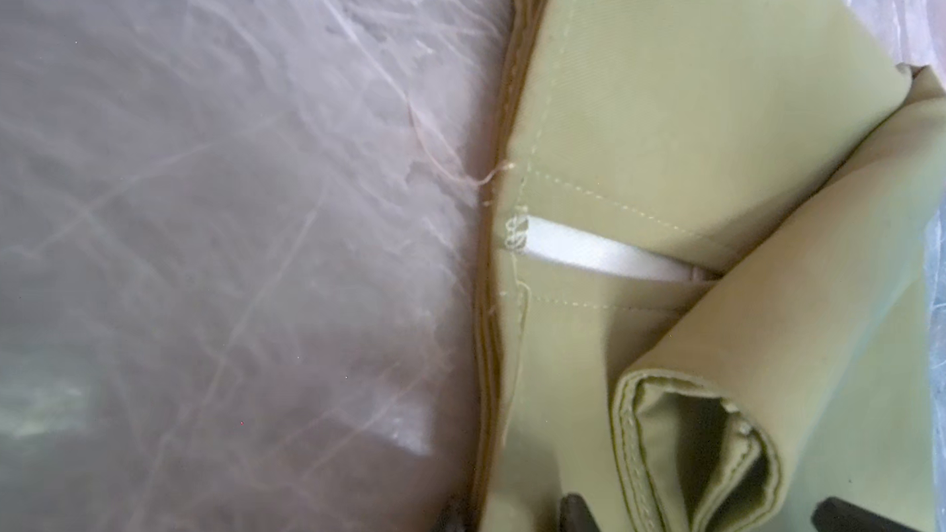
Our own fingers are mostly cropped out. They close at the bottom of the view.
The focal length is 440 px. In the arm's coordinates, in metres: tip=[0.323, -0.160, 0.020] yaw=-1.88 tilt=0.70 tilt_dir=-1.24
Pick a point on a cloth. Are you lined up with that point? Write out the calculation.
Cloth: at (718, 130)
Spot straight below the gripper: (510, 524)
Gap right in the image ≈ 0.062 m
Gap up in the image ≈ 0.083 m
Image right, in the arm's axes = (cos(yaw), sin(yaw)) = (cos(-1.88), sin(-1.88)) = (-0.304, -0.953)
Image up, in the arm's axes = (-sin(yaw), cos(yaw)) = (0.953, -0.304)
Move = gap right · image right + gap up · image up = 0.062 · (-0.304, -0.953) + 0.083 · (0.953, -0.304) = (0.060, -0.084) m
Goal = tip + move = (0.323, -0.160) + (0.060, -0.084) = (0.383, -0.244) m
Length of the move = √(0.060² + (-0.084)²) = 0.103 m
Lined up (within 0.02 m)? 0.103 ≥ 0.02, so no
